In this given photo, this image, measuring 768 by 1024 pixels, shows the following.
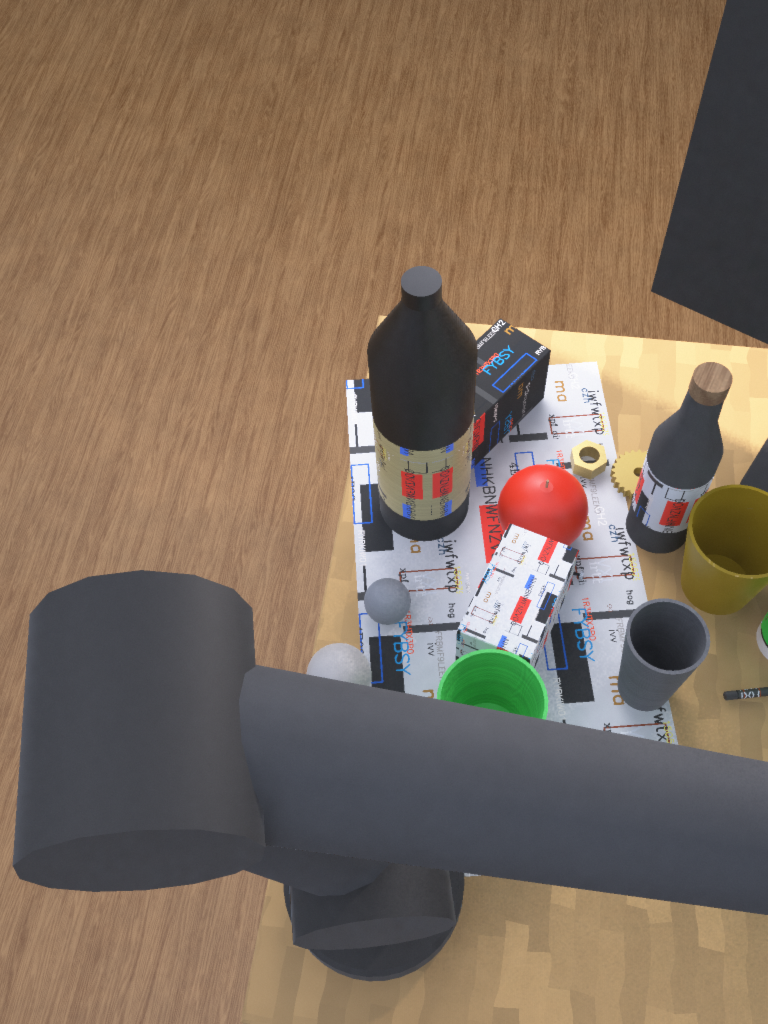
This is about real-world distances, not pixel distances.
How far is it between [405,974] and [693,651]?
342 millimetres

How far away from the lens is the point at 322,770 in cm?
47.0

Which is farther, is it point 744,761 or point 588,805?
point 744,761

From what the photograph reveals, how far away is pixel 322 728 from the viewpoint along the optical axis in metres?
0.477

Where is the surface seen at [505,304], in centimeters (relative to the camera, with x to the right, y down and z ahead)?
(25.4, -43.3, 216.8)

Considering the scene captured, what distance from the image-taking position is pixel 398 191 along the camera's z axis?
235.3 centimetres

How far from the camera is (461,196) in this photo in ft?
7.665

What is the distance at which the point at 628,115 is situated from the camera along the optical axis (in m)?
2.453

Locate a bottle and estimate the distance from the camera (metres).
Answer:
(423, 410), 0.819 metres

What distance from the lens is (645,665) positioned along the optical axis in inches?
31.92

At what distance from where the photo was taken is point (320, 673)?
88.0 cm

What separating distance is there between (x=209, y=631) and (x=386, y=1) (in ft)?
8.667

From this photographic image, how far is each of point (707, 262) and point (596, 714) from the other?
0.408 metres

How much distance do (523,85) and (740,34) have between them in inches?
75.57

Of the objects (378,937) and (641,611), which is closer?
(378,937)

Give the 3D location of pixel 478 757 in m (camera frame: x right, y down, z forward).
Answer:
(0.045, 0.118, 0.499)

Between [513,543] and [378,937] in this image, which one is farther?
[513,543]

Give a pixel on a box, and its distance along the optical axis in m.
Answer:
(518,596), 0.884 m

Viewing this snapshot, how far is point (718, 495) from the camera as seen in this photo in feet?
2.975
